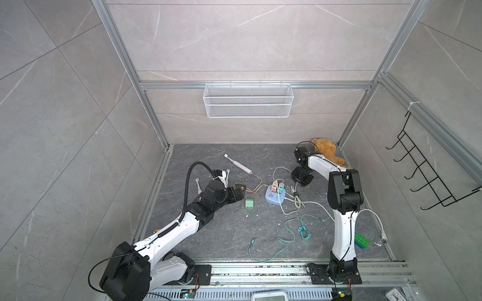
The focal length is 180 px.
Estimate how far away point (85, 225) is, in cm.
65.2
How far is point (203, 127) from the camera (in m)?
1.164
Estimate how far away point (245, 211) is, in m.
0.936
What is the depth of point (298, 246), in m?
0.826
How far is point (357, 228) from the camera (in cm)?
88.1
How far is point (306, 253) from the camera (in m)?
0.812
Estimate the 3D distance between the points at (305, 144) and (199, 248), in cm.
89.7
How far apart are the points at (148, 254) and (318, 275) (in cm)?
66.2
